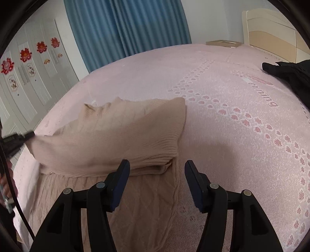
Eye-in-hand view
- For this photo, is the beige knit sweater at <116, 135> or pixel <211, 156> closer to the camera? Reply in plain English.
- From the camera's viewpoint, the closer of the beige knit sweater at <116, 135> and pixel <211, 156> is pixel <211, 156>.
- So how far away from us is the pink bedspread at <232, 116> in this picture? Round it. Reply in plain English.
- The depth of the pink bedspread at <232, 116> is 18 centimetres.
- Range to pixel <113, 54>? Round it. Reply in plain English.
- Relative to the camera, pixel <113, 54> sits at a depth of 151 centimetres.
- What's the depth to pixel <126, 195>? Round it. Reply in plain English.
- Relative to the camera, pixel <126, 195> sits at a depth of 12 centimetres.
- Where along the depth axis is pixel <152, 177>, counting from the camera? Round it. Reply in plain English.
- The camera sees pixel <152, 177> at a depth of 14 centimetres.
- Need the farther of pixel <140, 53> and pixel <255, 131> from the camera. Reply in plain English.
- Between pixel <140, 53> and pixel <255, 131>, the one lying at greater depth is pixel <140, 53>.
- Camera-to-pixel <65, 150> range? Round it. Reply in plain English.
- From the lens, pixel <65, 150> is about 20 centimetres away.
